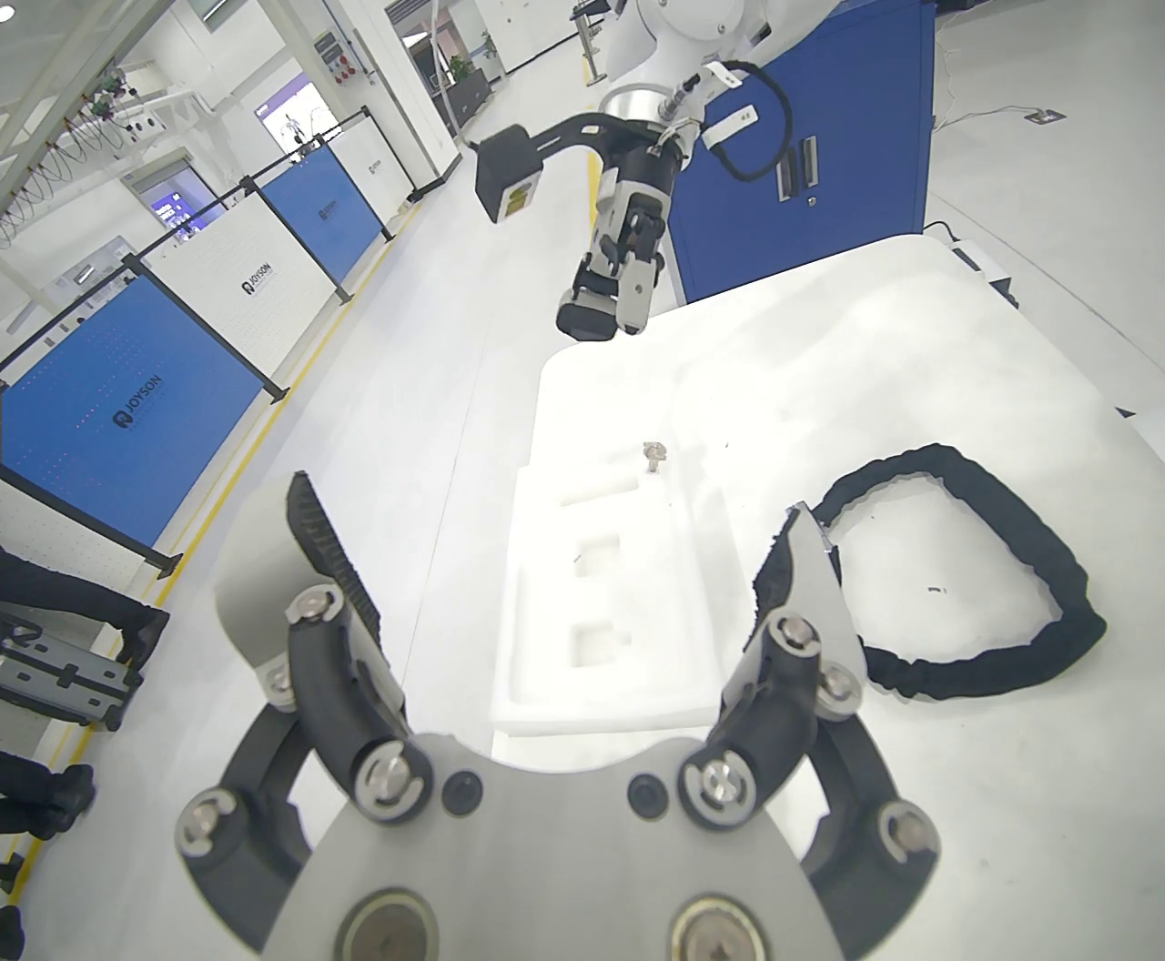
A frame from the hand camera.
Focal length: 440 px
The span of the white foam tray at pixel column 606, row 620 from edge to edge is 19.8 cm.
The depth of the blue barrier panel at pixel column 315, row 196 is 390.0 cm.
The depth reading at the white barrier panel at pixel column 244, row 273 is 310.1 cm.
